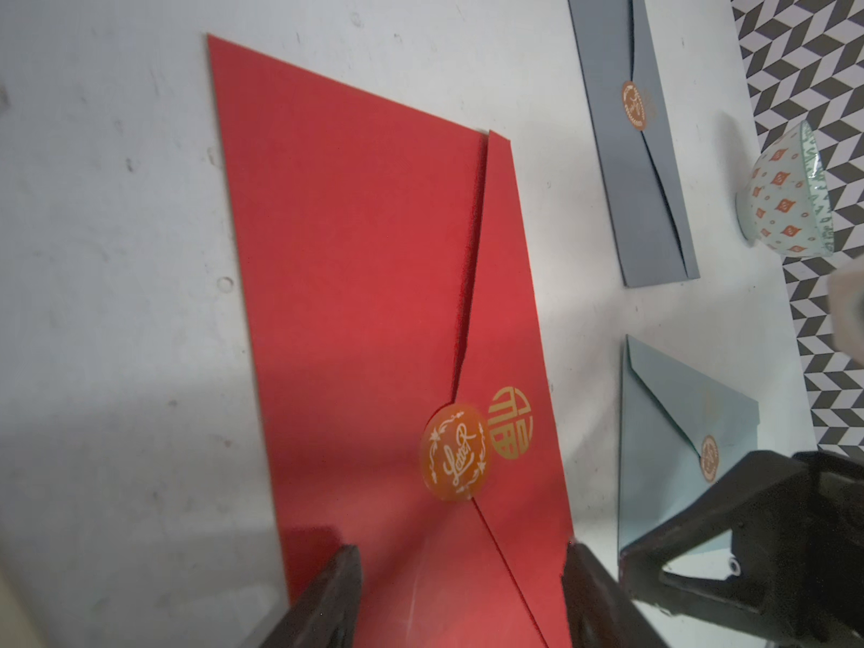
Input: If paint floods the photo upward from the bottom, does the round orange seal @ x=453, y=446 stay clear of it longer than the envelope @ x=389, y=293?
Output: no
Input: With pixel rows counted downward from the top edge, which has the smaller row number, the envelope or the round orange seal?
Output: the envelope
